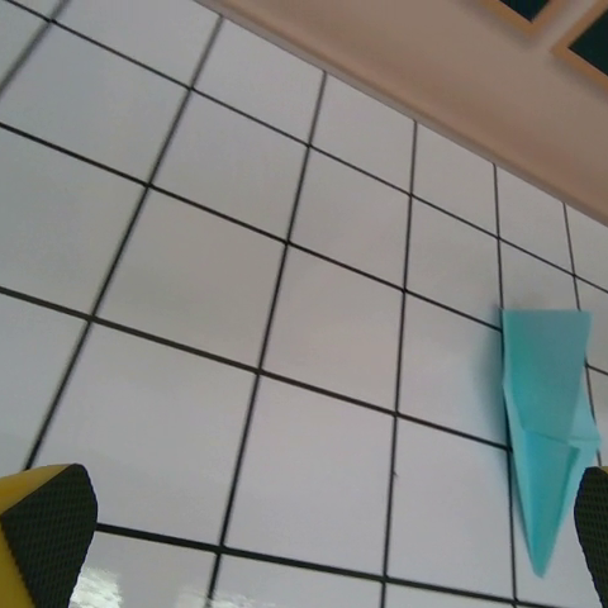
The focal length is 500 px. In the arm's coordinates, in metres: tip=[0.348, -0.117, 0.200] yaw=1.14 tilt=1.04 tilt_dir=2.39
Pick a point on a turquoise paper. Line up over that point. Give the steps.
Turquoise paper: at (554, 431)
Going straight down, the gripper lands at: (146, 542)
Error right in the image ≈ 0.271 m
Error up in the image ≈ 0.081 m
Image right, in the arm's axes = (cos(yaw), sin(yaw)) = (cos(1.14), sin(1.14)) = (0.418, 0.909)
Image up, in the arm's axes = (-sin(yaw), cos(yaw)) = (-0.909, 0.418)
Move = error right × image right + error up × image up = 0.271 × (0.418, 0.909) + 0.081 × (-0.909, 0.418) = (0.040, 0.280) m
New position = tip + move = (0.348, -0.117) + (0.040, 0.280) = (0.388, 0.163) m
Distance to move = √(0.040² + 0.280²) = 0.283 m
Lined up before the move (within 0.02 m)? 0.283 ≥ 0.02, so no
